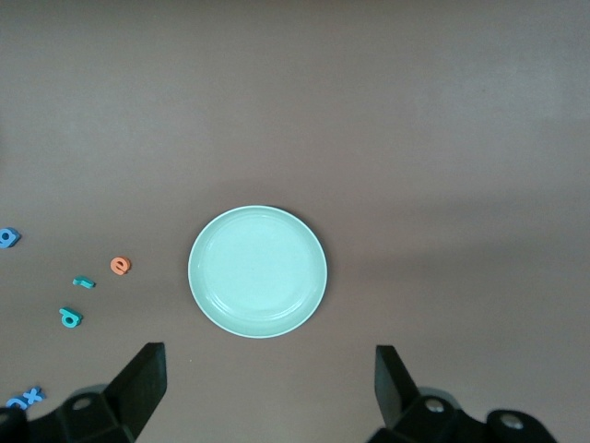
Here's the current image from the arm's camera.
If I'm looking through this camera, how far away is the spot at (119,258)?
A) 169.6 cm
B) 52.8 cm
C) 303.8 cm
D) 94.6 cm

B) 52.8 cm

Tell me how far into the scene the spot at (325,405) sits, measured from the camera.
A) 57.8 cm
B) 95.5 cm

A) 57.8 cm

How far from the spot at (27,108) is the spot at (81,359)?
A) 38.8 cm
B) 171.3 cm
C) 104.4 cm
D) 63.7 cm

A) 38.8 cm

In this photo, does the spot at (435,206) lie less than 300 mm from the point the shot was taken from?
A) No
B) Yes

A) No

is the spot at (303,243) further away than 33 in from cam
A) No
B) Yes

A) No

